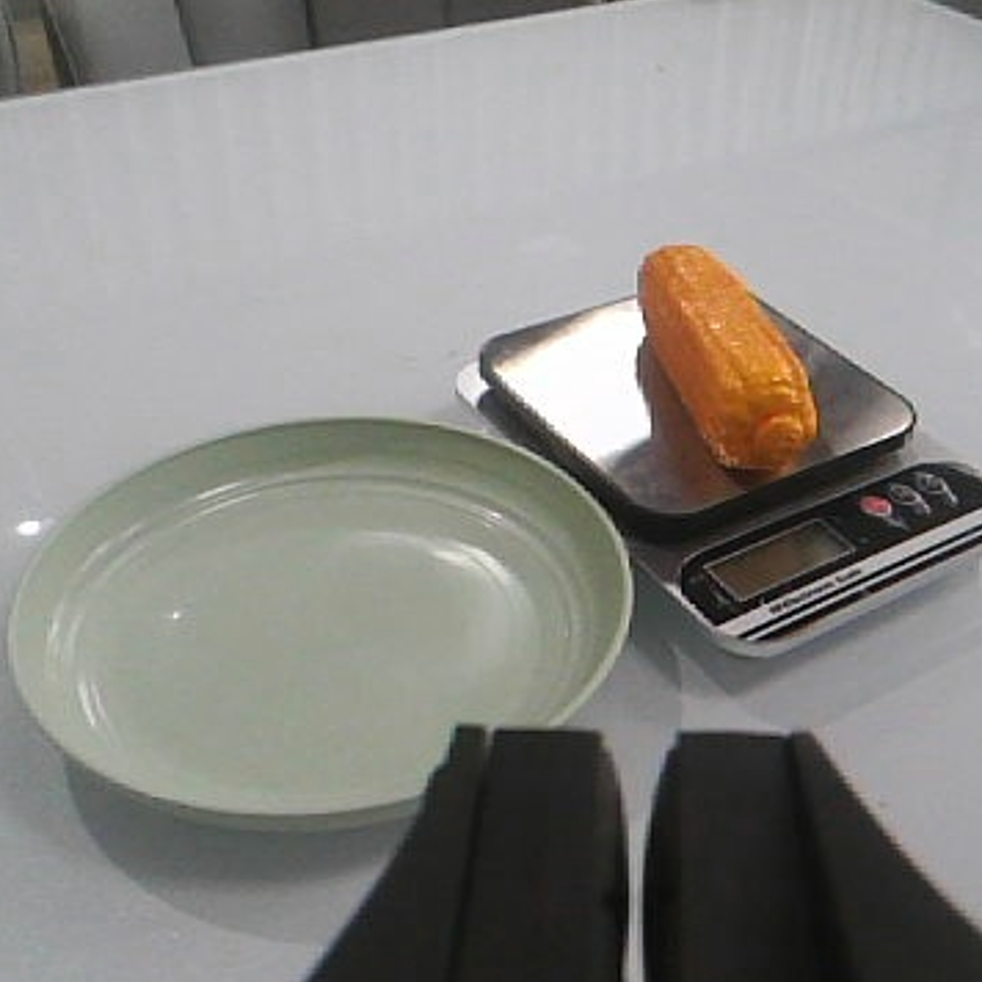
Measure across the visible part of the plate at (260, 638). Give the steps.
True size ~ 19.2 cm
Edges: (9, 623), (627, 623)
Size in pixels = 627 - 9 = 618 px
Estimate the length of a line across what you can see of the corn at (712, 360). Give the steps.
True size ~ 4.3 cm
Edges: (674, 383), (774, 325)
Size in pixels = sqrt((774 - 674)**2 + (383 - 325)**2) = 116 px
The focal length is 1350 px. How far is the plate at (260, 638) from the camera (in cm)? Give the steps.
Distance from the camera = focal length * true size / size in pixels = 1350 * 19.2 / 618 = 41.9 cm
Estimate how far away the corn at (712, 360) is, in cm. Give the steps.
Distance from the camera = focal length * true size / size in pixels = 1350 * 4.3 / 116 = 50.0 cm
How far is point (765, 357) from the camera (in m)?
0.48
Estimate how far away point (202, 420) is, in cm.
57.2
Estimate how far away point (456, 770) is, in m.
0.10
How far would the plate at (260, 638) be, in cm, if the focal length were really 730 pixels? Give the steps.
Distance from the camera = focal length * true size / size in pixels = 730 * 19.2 / 618 = 22.7 cm
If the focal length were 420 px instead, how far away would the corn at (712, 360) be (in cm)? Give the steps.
Distance from the camera = focal length * true size / size in pixels = 420 * 4.3 / 116 = 15.6 cm
